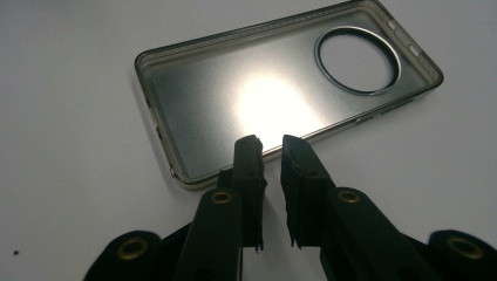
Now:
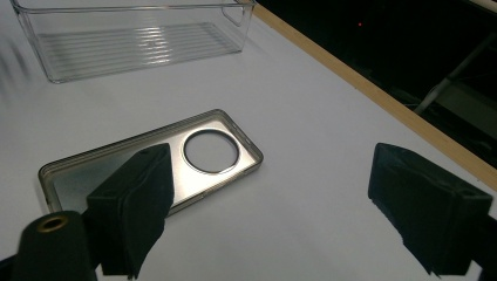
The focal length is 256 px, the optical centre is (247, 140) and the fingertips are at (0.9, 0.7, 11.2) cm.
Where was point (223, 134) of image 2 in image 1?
[371, 37]
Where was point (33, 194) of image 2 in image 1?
[129, 91]
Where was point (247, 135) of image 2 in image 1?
[415, 39]
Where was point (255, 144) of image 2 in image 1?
[427, 55]
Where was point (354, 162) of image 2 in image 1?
out of view
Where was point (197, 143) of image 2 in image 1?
[334, 47]
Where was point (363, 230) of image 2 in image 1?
out of view
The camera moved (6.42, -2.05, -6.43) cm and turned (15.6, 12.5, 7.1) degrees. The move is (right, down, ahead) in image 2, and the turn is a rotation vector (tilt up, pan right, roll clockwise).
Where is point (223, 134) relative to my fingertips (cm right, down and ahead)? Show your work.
In image 1: (371, 37)
Lens distortion: small
With the camera's turn undone = (371, 37) rotated by (-15.6, -12.5, -7.1) degrees = (294, 107)
Shift in x = 294 - 223 = 71 px
Pixels from centre = 294 - 247 = 47 px
Depth = (focal length * move right - pixels from centre * move ahead) / shift = (256 * 6.42 - 47 * (-6.43)) / 71 = (1643.52 - (-302.21)) / 71 = 1945.73 / 71 = 27.4 cm
Right of the camera = (x - centre x) * depth / focal length = (223 - 247) * 27.4 / 256 = -2.6 cm
Down from the camera = (y - centre y) * depth / focal length = (134 - 140) * 27.4 / 256 = -0.6 cm
From the fingertips = (right, down, depth) - fingertips = (-2.6, -0.6, 27.4) - (0.9, 0.7, 11.2) = (-3.5, -1.3, 16.2) cm
Would closing now pinch that exact spot? no
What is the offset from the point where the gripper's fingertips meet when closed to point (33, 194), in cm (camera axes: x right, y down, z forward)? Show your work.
In image 1: (129, 91)
Lens distortion: small, but the point shifts too little to triangulate reliably
Depth by eye ≈ 18.2 cm
Right of the camera ≈ -15.4 cm
Down from the camera ≈ 3.9 cm
From the fingertips = (right, down, depth) - fingertips = (-15.4, 3.9, 18.2) - (0.9, 0.7, 11.2) = (-16.3, 3.2, 7.0) cm
Would closing now pinch that exact spot? no
